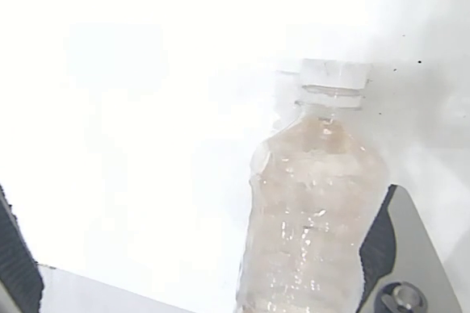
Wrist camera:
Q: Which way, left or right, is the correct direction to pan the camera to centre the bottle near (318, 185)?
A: right
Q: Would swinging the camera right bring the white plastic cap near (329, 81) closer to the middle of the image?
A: yes
